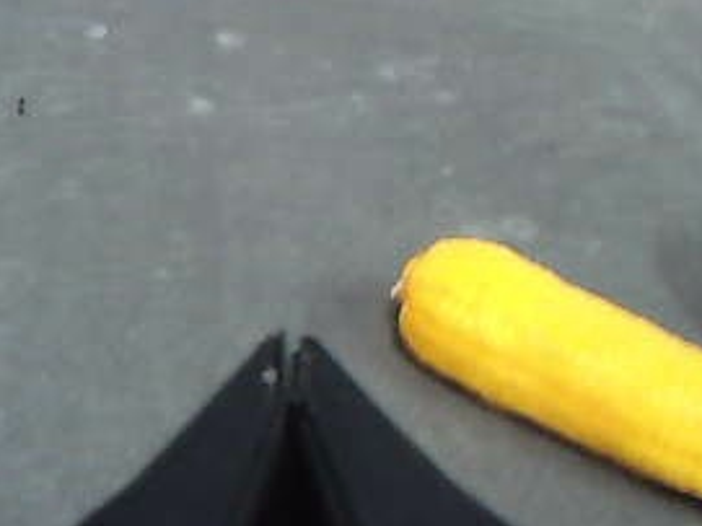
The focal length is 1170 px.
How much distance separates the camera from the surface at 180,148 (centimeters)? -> Estimated at 47.3 cm.
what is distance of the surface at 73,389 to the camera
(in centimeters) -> It's roughly 35.2 cm from the lens.
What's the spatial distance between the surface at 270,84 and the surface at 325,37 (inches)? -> Straight line: 2.5 in.
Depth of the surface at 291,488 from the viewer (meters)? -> It's roughly 0.118 m from the lens.
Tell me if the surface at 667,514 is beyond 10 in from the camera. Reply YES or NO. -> YES.
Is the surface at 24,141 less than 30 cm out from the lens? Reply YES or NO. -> NO.
